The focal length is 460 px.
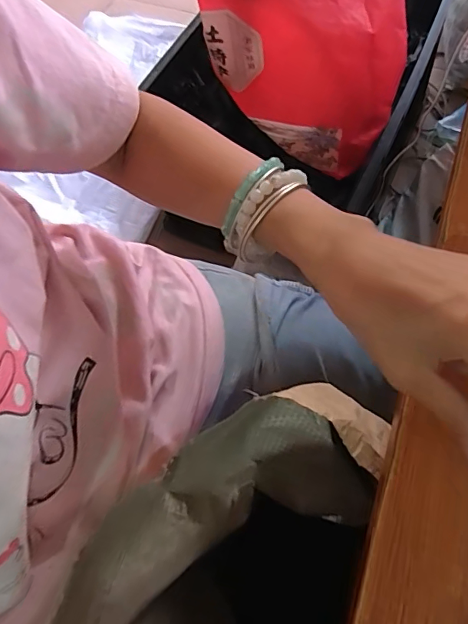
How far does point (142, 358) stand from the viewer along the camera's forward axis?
0.364 meters

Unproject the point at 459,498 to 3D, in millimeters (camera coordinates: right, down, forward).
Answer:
(112, 88, 237)

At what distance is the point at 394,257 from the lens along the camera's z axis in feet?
0.684

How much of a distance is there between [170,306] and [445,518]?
0.244m

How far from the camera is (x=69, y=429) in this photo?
320 mm

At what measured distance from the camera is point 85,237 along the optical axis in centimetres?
39.5

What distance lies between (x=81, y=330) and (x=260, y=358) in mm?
144

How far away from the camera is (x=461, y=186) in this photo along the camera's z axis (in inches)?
11.35

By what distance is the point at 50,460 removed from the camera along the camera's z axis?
31.7cm

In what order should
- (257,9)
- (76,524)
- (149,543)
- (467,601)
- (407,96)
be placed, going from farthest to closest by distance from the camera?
(407,96), (257,9), (149,543), (76,524), (467,601)

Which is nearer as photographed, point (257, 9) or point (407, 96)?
point (257, 9)

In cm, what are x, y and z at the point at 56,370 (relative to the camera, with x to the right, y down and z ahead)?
(-9.8, 2.7, 31.1)

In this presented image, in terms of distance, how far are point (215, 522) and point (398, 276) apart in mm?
263

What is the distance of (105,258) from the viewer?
39.4 cm

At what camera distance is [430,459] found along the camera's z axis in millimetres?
243

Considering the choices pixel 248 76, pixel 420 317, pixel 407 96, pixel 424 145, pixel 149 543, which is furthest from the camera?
pixel 424 145

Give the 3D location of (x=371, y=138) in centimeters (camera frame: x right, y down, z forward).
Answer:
(20.5, -26.0, 63.6)

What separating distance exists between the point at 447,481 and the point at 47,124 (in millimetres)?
270

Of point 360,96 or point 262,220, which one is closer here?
point 262,220

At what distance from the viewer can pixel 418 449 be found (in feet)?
0.805

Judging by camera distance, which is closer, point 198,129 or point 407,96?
point 198,129

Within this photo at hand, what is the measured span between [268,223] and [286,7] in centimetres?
39.2

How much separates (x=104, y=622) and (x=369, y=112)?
594mm
